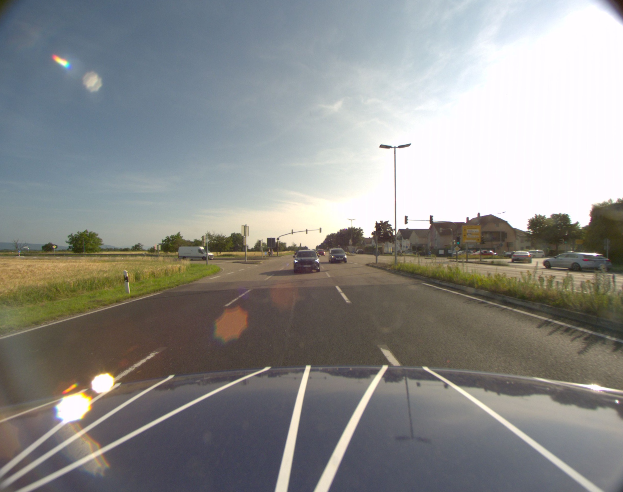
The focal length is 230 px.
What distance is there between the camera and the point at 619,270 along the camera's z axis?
17715mm

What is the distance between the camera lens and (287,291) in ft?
30.7

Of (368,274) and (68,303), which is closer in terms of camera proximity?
(68,303)

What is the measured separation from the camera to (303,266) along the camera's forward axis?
1508 cm

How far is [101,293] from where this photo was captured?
10.2m

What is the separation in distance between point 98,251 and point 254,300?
98.3m

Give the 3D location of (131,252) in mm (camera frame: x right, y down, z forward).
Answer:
(-53261, 1935, 66604)

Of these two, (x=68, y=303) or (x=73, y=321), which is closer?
(x=73, y=321)

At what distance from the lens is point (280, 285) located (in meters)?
11.2

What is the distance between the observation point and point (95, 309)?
6891 mm

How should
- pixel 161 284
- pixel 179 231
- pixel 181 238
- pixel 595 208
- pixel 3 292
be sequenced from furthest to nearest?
pixel 179 231 → pixel 181 238 → pixel 595 208 → pixel 161 284 → pixel 3 292

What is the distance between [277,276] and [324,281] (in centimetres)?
469

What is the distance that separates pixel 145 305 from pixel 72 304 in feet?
9.87

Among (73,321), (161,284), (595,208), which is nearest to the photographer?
(73,321)

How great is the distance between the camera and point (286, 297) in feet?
27.0

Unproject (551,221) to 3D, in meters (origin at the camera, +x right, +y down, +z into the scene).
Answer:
(60.00, -6.02, 58.02)

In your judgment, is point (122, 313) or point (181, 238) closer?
point (122, 313)

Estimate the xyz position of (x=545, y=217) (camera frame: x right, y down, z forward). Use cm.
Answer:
(5955, -728, 5895)

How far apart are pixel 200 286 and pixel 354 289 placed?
303 inches

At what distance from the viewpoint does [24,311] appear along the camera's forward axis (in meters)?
7.41

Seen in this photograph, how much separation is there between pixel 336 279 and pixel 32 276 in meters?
18.5

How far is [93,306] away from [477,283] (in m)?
12.3

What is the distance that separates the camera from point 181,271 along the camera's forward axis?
1810cm
